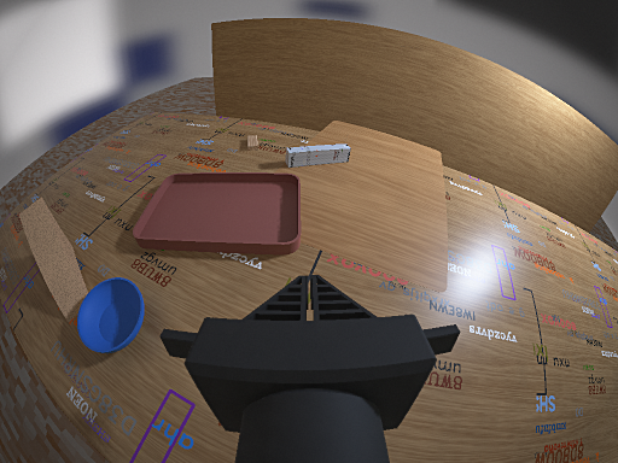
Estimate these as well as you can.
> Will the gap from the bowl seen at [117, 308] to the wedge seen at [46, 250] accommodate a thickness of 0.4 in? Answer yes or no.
Yes
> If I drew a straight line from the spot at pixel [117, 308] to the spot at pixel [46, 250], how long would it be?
5.1 in
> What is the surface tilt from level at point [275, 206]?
0°
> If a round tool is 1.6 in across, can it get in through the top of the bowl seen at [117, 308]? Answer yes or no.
Yes
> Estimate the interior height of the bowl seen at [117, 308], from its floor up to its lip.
0.8 in
